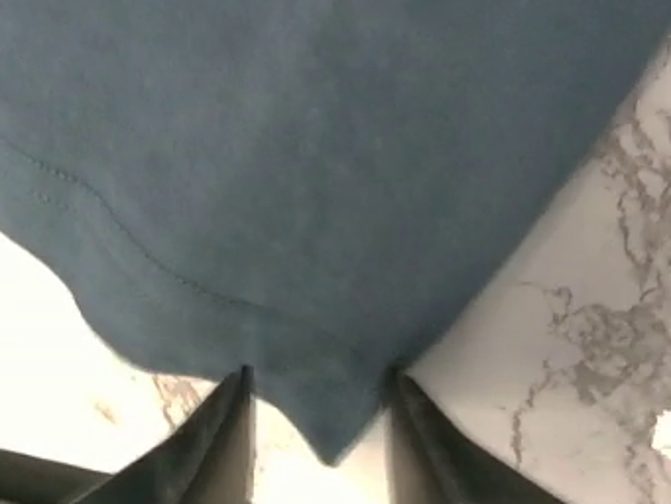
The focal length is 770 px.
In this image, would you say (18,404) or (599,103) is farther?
(18,404)

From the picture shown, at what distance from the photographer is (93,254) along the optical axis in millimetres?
167

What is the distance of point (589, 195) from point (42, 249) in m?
0.116

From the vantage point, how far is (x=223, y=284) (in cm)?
15.8

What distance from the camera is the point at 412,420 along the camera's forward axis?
4.51 inches

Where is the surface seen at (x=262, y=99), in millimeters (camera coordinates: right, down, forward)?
(-13, -28, 142)

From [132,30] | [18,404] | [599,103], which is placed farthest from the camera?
[18,404]

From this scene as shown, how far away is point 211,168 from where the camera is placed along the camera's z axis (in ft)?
0.493

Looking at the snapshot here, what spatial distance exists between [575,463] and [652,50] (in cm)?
7.5

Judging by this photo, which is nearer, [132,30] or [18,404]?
[132,30]

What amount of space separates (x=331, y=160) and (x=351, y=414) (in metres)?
0.052

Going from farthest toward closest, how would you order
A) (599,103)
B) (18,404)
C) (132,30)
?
1. (18,404)
2. (132,30)
3. (599,103)

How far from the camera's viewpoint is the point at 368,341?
150 millimetres

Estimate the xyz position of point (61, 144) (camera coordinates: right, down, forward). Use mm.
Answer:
(-57, -22, 161)

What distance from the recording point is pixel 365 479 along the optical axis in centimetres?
16.2

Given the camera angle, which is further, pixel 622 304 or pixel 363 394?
pixel 363 394

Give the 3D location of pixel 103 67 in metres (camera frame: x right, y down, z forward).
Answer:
(-0.046, -0.036, 0.152)

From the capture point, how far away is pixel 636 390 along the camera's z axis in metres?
0.136

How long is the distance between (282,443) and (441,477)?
0.079 m

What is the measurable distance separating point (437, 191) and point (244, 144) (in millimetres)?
38

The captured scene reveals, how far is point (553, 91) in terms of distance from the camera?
0.126 m

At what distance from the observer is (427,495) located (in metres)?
0.090

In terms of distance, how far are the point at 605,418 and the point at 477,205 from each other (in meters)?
0.046
